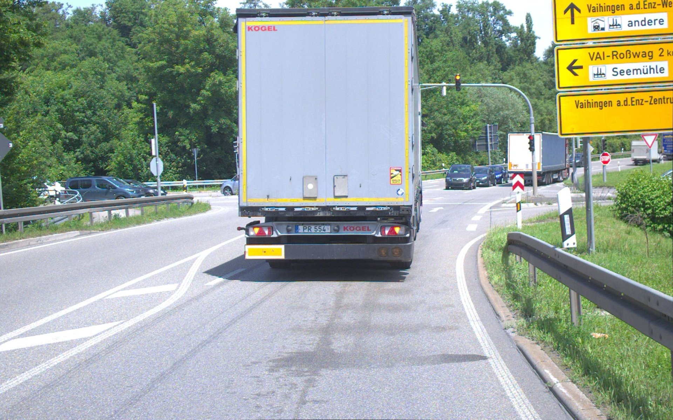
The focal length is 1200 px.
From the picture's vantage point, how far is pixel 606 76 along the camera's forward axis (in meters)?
20.3

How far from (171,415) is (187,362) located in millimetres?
2268

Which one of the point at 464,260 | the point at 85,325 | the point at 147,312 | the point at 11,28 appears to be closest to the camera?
the point at 85,325

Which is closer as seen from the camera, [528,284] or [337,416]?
[337,416]

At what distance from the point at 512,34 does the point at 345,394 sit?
1319cm

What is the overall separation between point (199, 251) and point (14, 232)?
653cm

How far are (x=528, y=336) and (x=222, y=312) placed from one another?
3899 mm

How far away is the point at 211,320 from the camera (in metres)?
13.0

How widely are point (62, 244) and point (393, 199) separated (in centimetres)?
1180

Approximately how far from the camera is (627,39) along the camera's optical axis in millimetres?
20195

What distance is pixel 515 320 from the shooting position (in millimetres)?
12808

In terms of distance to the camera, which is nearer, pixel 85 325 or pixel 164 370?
pixel 164 370

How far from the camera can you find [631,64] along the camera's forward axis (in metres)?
20.2

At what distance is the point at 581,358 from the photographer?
30.5 feet

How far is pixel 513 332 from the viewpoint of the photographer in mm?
11949

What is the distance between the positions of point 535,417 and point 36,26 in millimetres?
24755

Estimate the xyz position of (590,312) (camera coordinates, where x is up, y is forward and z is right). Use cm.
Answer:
(-97, 1098, 234)

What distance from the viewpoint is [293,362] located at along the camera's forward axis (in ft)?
32.8

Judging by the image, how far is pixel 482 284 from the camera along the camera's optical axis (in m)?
17.3

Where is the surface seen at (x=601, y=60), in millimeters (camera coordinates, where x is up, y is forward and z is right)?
(2445, 20293, 4509)

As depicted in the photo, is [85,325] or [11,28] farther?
[11,28]

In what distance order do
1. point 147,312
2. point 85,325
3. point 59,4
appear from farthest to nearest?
point 59,4
point 147,312
point 85,325

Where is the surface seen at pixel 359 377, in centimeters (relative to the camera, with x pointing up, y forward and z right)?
(-132, 927, 20)
